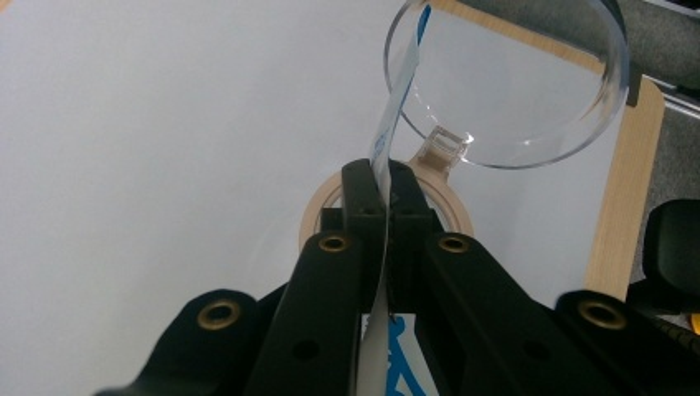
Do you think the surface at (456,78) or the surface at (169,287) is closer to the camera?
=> surface at (169,287)
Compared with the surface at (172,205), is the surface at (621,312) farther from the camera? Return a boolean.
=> False
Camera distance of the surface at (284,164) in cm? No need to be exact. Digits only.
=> 27
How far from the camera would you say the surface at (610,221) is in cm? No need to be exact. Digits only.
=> 28
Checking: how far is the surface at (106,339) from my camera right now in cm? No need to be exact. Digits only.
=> 23
